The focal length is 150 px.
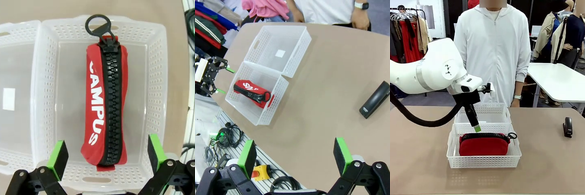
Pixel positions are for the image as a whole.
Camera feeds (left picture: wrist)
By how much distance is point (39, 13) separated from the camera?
11.54 inches

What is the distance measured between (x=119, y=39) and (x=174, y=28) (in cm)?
14.3

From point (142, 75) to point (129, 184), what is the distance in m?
0.21

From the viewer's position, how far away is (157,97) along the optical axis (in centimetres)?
24.5

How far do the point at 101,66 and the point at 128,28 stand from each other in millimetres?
96

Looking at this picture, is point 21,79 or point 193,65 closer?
point 21,79

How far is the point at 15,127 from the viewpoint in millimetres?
299

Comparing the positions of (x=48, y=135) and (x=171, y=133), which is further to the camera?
(x=171, y=133)

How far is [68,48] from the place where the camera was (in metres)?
0.29

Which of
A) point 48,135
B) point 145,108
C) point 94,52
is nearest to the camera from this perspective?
point 94,52

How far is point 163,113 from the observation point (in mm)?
220

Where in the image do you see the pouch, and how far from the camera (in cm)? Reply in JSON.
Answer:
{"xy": [105, 105], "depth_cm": 19.5}

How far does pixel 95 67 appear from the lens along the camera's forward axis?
0.21 metres

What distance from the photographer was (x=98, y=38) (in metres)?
0.28

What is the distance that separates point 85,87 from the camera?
293 millimetres

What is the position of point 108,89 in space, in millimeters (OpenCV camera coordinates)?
(15, -10, 191)

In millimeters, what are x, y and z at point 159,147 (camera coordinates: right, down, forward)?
(52, 41, 110)

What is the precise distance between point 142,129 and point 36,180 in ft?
0.81
